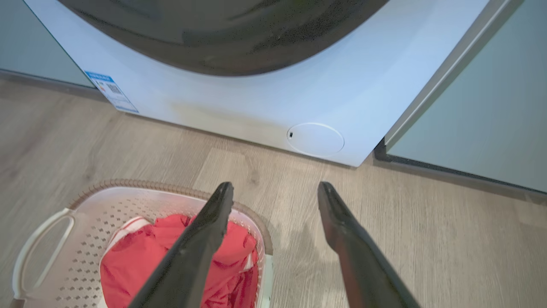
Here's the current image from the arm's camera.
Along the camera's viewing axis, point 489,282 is 38.7 centimetres out.
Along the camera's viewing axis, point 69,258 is 28.1 centimetres out.
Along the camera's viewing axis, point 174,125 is 54.2 centimetres out.
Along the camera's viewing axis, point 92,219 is 30.3 centimetres out.
